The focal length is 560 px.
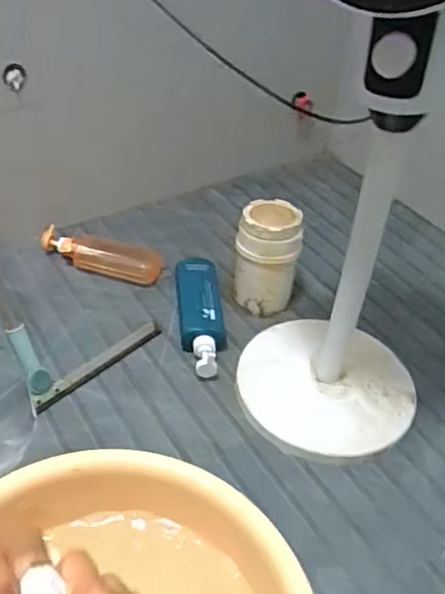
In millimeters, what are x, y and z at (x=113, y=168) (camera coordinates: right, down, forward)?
(-211, -243, 1097)

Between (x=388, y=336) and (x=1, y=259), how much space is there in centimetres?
73.6

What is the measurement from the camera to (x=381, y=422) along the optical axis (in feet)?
2.77

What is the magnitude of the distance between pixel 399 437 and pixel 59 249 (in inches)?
28.13

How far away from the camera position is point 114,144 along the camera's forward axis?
1031 millimetres

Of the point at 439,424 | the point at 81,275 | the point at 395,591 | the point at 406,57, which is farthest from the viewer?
the point at 81,275

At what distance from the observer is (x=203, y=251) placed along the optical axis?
118.7cm

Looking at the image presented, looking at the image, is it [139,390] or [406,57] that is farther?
[139,390]

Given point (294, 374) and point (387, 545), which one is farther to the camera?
point (294, 374)

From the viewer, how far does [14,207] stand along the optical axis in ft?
4.07

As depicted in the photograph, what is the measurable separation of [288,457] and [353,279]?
0.28 m

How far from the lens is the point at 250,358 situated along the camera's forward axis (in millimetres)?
948

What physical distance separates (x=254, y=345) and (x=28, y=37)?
1.981 feet

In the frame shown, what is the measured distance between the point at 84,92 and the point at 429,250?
0.73 metres

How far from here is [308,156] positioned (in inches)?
61.34

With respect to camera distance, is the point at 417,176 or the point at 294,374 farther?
the point at 417,176

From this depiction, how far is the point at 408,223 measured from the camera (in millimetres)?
1226

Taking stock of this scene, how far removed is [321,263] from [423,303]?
0.21 metres

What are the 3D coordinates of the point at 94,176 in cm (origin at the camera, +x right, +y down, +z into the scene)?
(-25.7, -23.9, 113.5)

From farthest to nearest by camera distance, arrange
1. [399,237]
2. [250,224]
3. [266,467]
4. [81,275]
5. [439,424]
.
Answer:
[399,237]
[81,275]
[250,224]
[439,424]
[266,467]

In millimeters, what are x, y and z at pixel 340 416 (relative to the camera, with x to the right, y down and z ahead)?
(178, 182, 851)

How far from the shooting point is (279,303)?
1.03m

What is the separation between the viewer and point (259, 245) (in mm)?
976
